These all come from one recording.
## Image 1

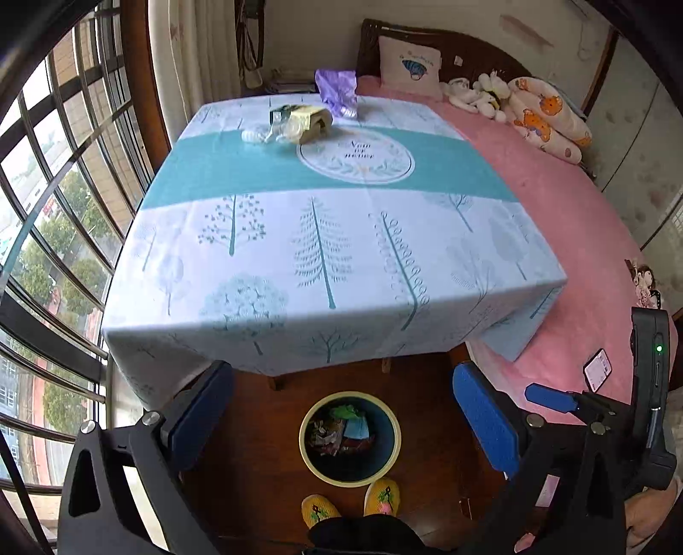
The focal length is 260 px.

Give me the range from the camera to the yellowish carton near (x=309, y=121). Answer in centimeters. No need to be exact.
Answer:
37 centimetres
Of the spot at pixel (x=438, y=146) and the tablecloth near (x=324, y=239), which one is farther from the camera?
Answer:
the spot at pixel (x=438, y=146)
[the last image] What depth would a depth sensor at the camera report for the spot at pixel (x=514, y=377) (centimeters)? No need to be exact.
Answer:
46 centimetres
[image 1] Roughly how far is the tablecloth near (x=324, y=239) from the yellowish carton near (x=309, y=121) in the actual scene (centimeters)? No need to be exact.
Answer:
24 centimetres
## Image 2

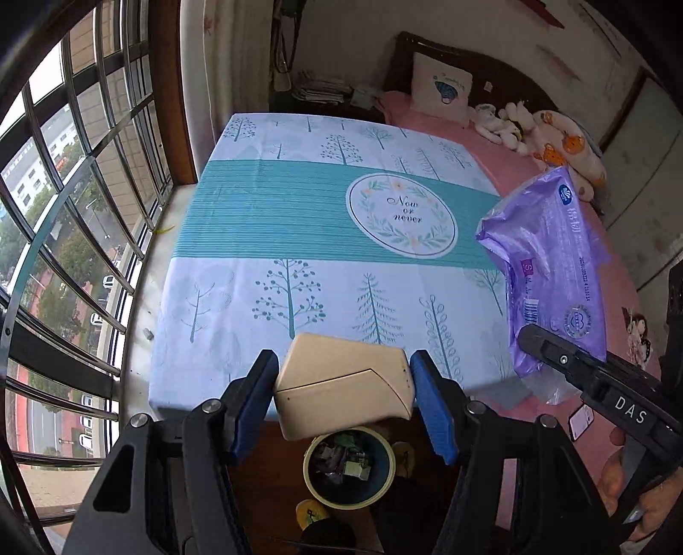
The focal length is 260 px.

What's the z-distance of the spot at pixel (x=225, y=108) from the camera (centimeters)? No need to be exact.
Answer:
59 centimetres
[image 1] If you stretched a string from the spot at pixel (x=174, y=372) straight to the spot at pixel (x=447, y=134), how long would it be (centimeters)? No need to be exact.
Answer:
73 centimetres
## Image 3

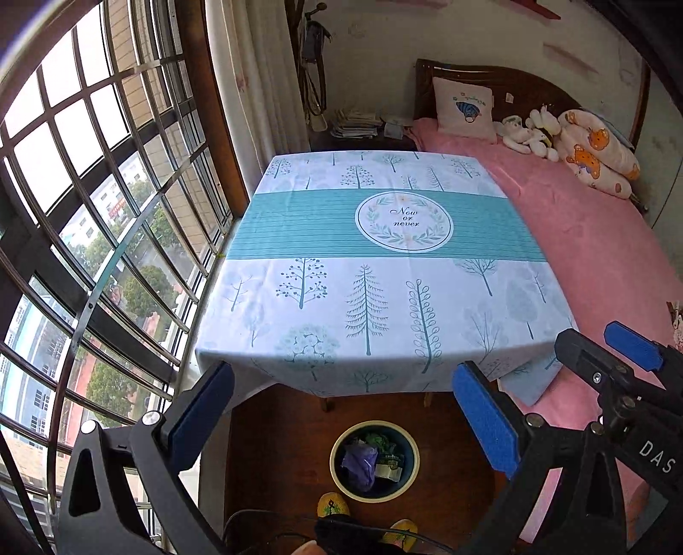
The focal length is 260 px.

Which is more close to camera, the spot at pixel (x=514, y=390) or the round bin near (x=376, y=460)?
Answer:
the spot at pixel (x=514, y=390)
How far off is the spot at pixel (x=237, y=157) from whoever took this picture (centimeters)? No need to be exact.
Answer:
83 centimetres
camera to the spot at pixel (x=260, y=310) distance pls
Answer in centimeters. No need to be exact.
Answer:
40 centimetres
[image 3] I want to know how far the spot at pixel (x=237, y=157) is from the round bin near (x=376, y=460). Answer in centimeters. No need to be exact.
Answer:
112 centimetres
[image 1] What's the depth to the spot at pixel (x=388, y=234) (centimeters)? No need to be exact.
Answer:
31 centimetres
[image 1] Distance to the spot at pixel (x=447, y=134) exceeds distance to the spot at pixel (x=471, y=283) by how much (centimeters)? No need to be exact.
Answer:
23 centimetres
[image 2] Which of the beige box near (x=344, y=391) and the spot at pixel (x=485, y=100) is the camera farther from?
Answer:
the spot at pixel (x=485, y=100)
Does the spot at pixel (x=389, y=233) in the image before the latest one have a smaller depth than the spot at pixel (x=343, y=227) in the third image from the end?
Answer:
no
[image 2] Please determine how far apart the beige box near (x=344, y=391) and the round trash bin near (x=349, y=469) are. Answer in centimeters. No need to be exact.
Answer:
74 centimetres
